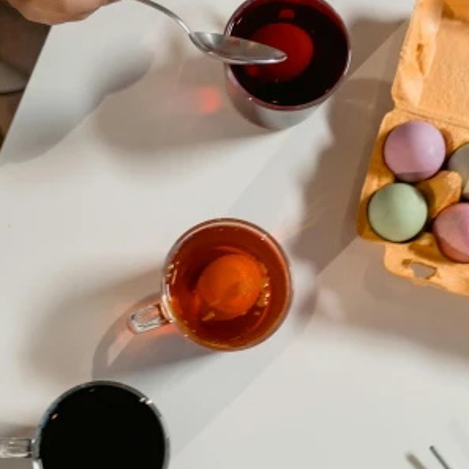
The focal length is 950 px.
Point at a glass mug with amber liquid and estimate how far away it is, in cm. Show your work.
Location: (221, 286)
Edge pixels: (128, 327), (286, 259)
Size in the image = sqrt((286 - 128)^2 + (327 - 259)^2) = 172 px
Physical size: about 11.6 cm
Distance = focal length * physical size / size in the image = 950 * 11.6 / 172 = 64.1 cm
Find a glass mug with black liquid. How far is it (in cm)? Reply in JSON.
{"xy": [97, 450], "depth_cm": 62.1}
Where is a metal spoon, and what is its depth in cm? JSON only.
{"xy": [201, 40], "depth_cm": 64.0}
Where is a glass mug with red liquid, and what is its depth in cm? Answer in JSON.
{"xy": [300, 46], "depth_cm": 65.3}
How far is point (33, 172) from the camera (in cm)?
66.3
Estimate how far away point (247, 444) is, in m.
0.644
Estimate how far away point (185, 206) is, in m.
0.666
